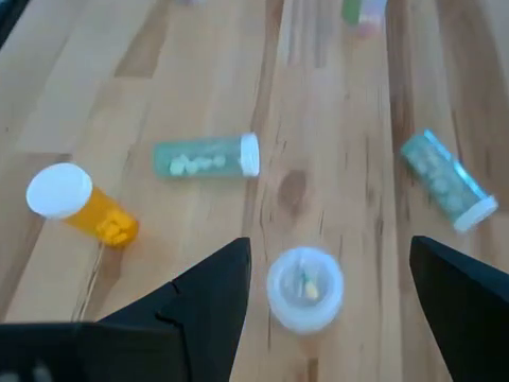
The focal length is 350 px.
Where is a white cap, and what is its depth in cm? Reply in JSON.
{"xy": [59, 187], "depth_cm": 15.6}
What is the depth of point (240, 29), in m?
0.282
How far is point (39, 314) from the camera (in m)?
0.189
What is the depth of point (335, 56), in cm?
26.8
